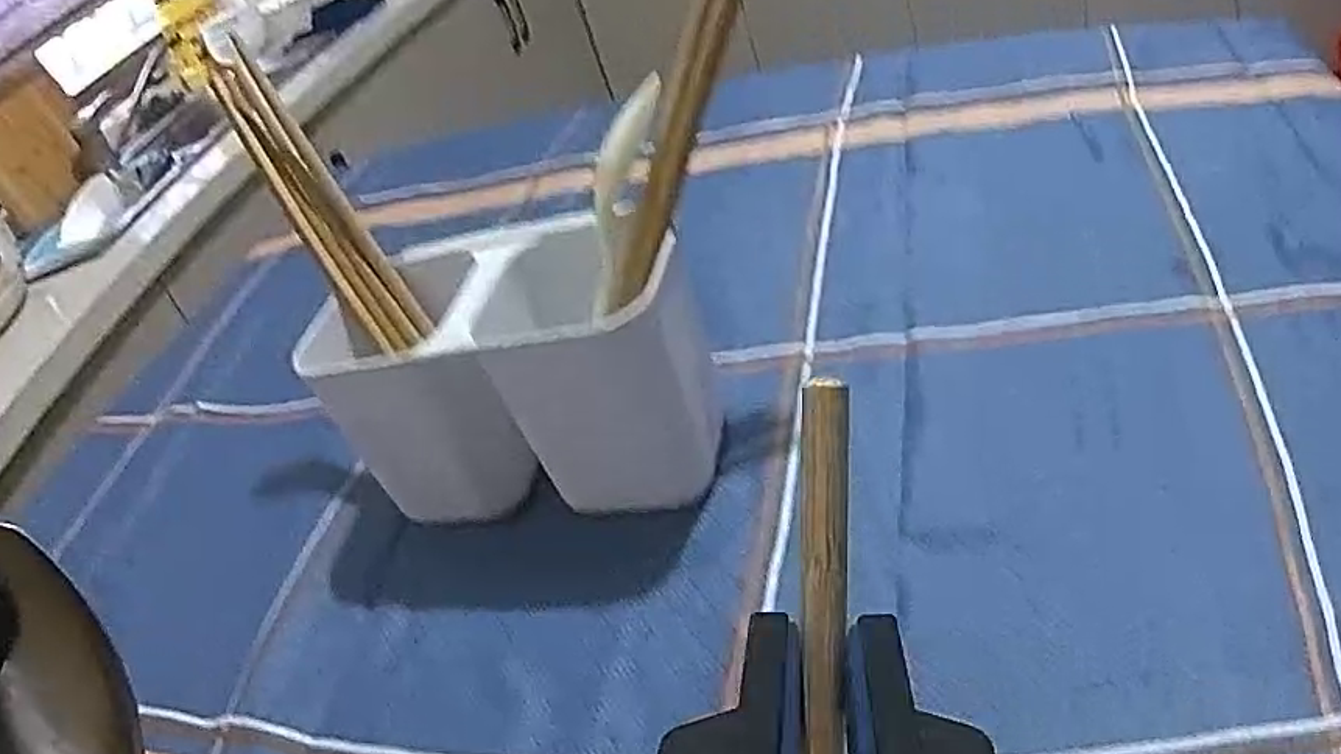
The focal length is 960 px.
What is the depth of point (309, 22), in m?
1.55
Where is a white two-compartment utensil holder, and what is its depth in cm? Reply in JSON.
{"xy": [609, 402], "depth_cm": 32.1}
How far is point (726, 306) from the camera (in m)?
0.46
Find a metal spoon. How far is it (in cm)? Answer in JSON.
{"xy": [56, 746], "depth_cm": 12.6}
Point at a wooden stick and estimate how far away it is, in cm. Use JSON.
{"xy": [679, 120], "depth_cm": 32.3}
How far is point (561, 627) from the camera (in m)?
0.33
